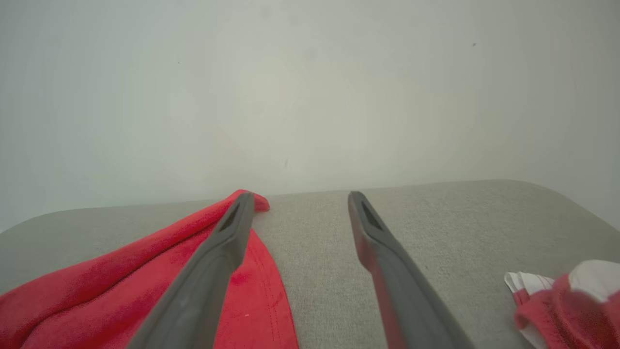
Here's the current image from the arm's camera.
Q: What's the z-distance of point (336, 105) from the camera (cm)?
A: I'd estimate 48.2 centimeters.
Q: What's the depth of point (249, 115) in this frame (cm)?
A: That's 51.0 centimeters.
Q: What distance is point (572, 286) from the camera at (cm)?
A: The camera is 14.9 centimeters from point (572, 286).
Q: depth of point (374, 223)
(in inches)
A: About 3.6 inches.
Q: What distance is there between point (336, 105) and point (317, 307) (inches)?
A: About 14.9 inches.
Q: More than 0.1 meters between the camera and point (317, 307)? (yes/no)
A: yes
